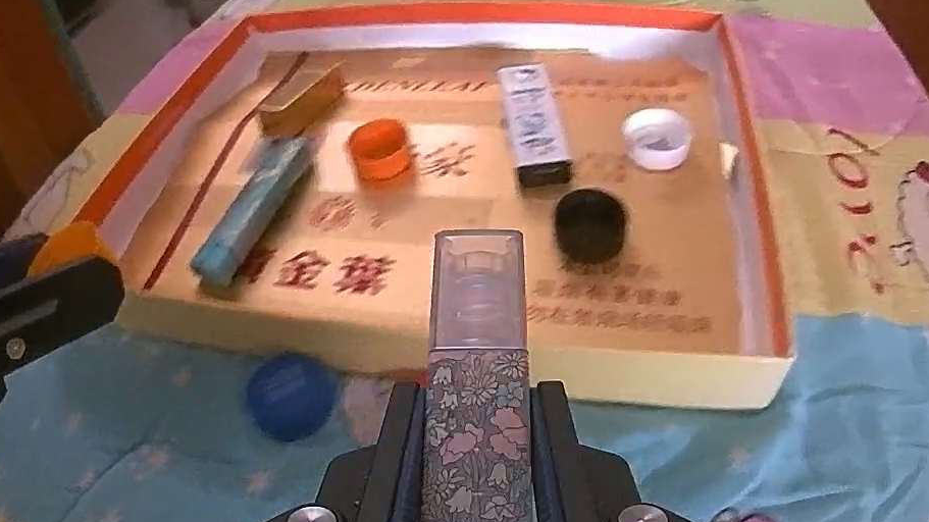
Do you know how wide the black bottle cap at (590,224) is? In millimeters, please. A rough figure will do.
28
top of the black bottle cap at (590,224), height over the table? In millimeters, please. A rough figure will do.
18
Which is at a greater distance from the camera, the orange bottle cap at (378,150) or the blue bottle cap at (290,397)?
orange bottle cap
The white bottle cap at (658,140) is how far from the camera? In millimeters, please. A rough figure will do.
270
